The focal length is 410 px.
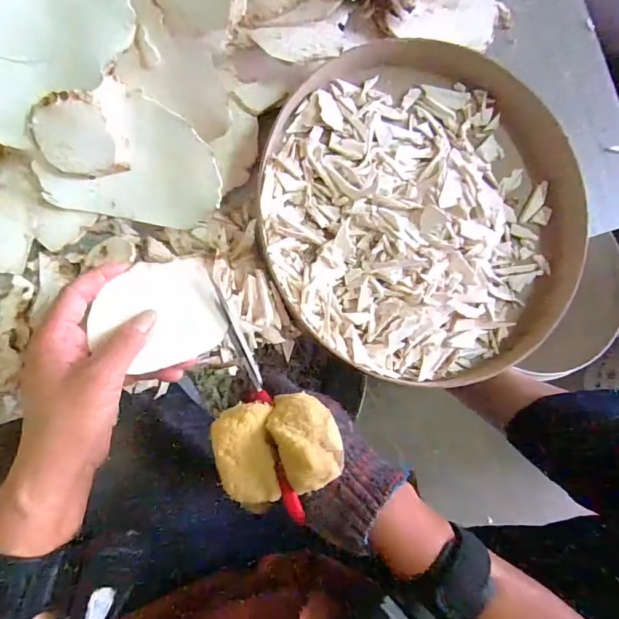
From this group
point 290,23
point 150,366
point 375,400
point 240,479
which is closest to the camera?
point 240,479

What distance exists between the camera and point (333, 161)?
0.375 m

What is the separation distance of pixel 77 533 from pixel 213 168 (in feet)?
0.877

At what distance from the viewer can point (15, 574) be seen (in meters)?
0.221

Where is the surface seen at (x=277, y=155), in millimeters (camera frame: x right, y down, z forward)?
(-29, -139, 373)

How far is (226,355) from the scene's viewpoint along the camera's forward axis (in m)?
0.352

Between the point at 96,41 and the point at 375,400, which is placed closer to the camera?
the point at 96,41

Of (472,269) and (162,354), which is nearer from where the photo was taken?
(162,354)

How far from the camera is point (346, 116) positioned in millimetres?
380

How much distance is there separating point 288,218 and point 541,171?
266mm

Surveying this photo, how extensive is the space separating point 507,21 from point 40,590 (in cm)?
62.0

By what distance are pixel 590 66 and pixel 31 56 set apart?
53.9 centimetres

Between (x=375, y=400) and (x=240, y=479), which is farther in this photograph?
(x=375, y=400)

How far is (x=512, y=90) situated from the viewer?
0.401m

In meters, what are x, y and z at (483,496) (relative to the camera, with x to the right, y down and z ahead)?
(0.378, 0.407, 0.898)

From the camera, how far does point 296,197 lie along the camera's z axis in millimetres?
371

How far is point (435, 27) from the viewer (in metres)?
0.391

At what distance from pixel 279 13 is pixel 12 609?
449 millimetres

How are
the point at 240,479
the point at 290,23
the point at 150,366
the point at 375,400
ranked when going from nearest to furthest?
1. the point at 240,479
2. the point at 150,366
3. the point at 290,23
4. the point at 375,400

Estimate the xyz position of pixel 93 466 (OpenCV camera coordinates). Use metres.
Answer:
(-0.136, 0.099, 0.260)

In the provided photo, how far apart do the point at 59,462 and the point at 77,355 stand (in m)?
0.064

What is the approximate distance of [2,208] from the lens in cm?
34.1

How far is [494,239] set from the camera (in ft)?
1.308
